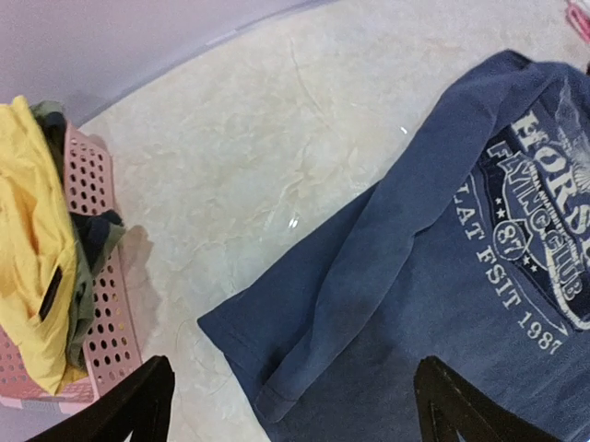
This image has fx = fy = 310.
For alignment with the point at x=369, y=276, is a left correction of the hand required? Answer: nope
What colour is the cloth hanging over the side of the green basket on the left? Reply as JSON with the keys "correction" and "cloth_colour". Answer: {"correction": "The basket on the left is pink, not green.", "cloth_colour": "yellow, with some dark fabric beside it"}
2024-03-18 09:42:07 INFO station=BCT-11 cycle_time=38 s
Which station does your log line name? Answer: BCT-11
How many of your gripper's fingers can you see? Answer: Two fingers
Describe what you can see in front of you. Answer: A navy garment with pale printed lettering lies partly folded on a pale, marbled surface. To the left is a perforated basket with yellow and dark cloth draped over its side. The dark tips of a gripper show along the bottom edge.
